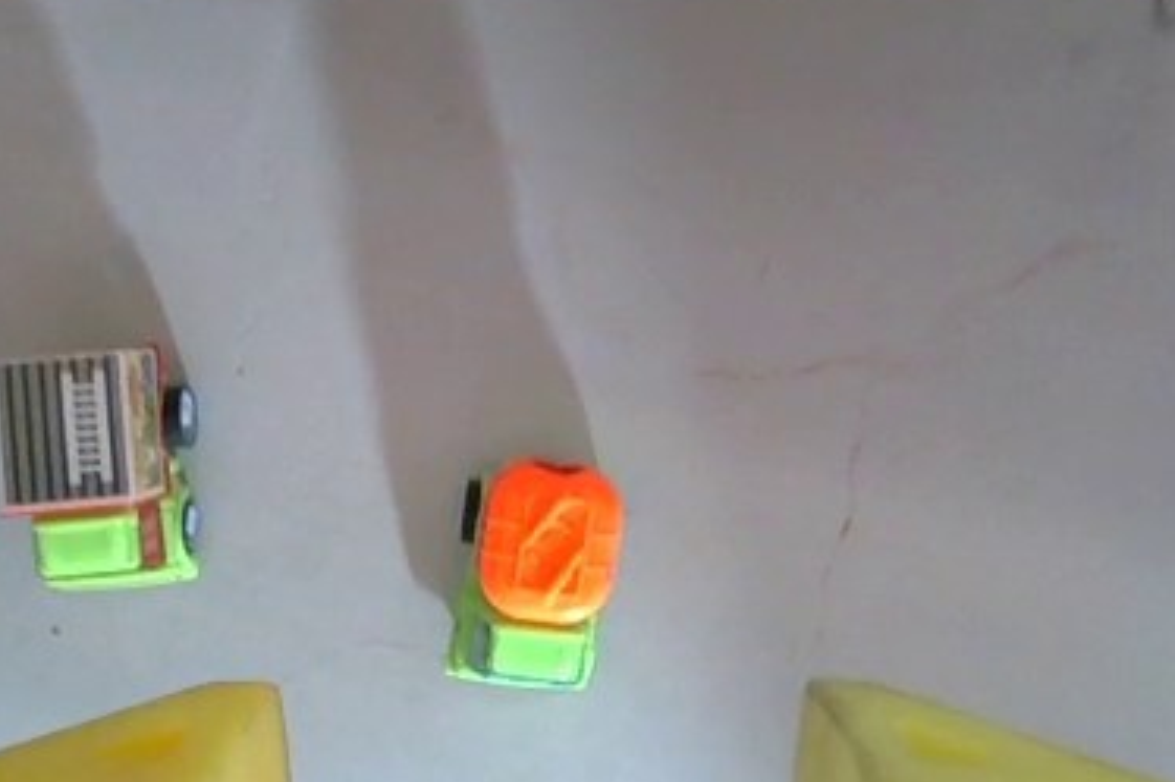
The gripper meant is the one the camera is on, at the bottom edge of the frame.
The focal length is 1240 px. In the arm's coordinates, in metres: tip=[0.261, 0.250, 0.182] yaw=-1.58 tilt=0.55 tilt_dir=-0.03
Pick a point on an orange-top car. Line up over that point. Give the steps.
Orange-top car: at (545, 563)
Spot straight below the gripper: (533, 548)
Error right in the picture ≈ 0.002 m
Error up in the picture ≈ -0.003 m
Picture right, in the arm's axes = (cos(yaw), sin(yaw)) = (cos(-1.58), sin(-1.58)) = (-0.009, -1.000)
Picture up, in the arm's axes = (-sin(yaw), cos(yaw)) = (1.000, -0.009)
Move = error right * picture right + error up * picture up = 0.002 * (-0.009, -1.000) + (-0.003) * (1.000, -0.009) = (-0.003, -0.002) m
New position = tip + move = (0.261, 0.250) + (-0.003, -0.002) = (0.258, 0.248) m
Distance to move = sqrt((-0.003)^2 + (-0.002)^2) = 0.004 m
Lined up to begin with (within 0.02 m)? 0.004 < 0.02, so yes
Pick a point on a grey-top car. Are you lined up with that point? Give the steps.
Grey-top car: at (95, 463)
Spot straight below the gripper: (533, 548)
Error right in the picture ≈ -0.080 m
Error up in the picture ≈ 0.015 m
Picture right, in the arm's axes = (cos(yaw), sin(yaw)) = (cos(-1.58), sin(-1.58)) = (-0.009, -1.000)
Picture up, in the arm's axes = (-sin(yaw), cos(yaw)) = (1.000, -0.009)
Move = error right * picture right + error up * picture up = -0.080 * (-0.009, -1.000) + 0.015 * (1.000, -0.009) = (0.016, 0.080) m
New position = tip + move = (0.261, 0.250) + (0.016, 0.080) = (0.277, 0.330) m
Distance to move = sqrt(0.016^2 + 0.080^2) = 0.082 m
Lined up (within 0.02 m)? 0.082 >= 0.02, so no
